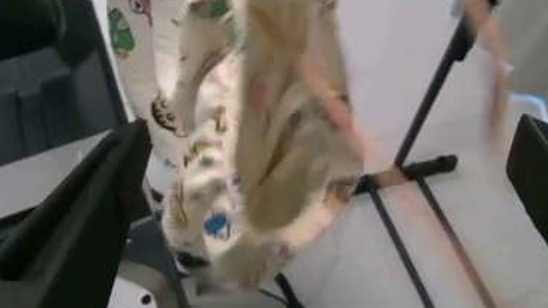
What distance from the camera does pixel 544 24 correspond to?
1.31 m

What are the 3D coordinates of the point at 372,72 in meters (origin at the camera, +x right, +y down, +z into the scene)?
(0.313, -0.260, 1.529)

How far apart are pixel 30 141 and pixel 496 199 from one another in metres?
1.18

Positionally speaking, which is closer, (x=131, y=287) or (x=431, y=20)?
(x=131, y=287)

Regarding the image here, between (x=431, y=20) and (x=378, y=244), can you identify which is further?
(x=431, y=20)

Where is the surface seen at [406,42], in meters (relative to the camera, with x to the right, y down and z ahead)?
(0.445, -0.374, 1.600)

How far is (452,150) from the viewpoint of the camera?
136.2 cm

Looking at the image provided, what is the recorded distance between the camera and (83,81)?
469 mm

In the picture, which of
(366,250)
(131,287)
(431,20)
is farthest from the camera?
(431,20)

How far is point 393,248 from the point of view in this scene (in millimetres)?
1200

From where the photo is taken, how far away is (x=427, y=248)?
1.21 m

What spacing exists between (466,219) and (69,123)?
3.539 feet

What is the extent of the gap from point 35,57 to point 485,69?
1407 millimetres

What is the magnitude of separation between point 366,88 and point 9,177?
121.0 centimetres

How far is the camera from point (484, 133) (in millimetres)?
1394

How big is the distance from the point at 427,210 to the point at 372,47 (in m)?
0.60

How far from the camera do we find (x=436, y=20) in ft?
5.44

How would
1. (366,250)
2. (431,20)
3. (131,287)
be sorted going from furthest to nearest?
(431,20) > (366,250) > (131,287)

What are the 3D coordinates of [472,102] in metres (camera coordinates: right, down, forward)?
(0.608, -0.158, 1.455)

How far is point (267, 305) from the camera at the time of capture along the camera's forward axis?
0.85 metres

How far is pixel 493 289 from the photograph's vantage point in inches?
45.31

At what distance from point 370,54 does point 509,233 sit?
69.8 centimetres

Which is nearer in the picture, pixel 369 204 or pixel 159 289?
pixel 159 289
